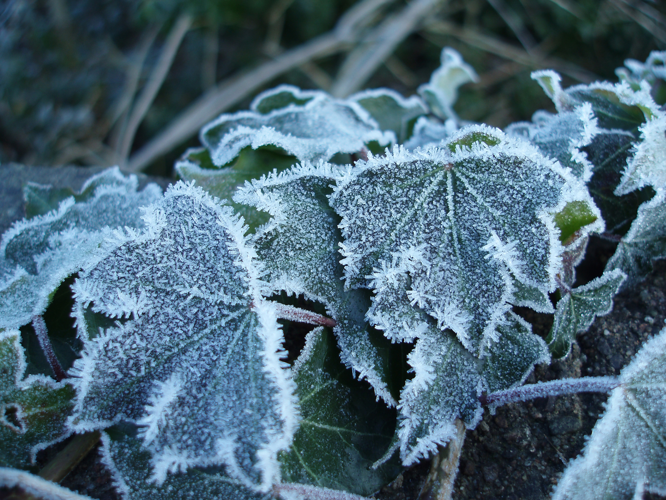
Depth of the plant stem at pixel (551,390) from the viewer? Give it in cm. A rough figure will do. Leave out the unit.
11
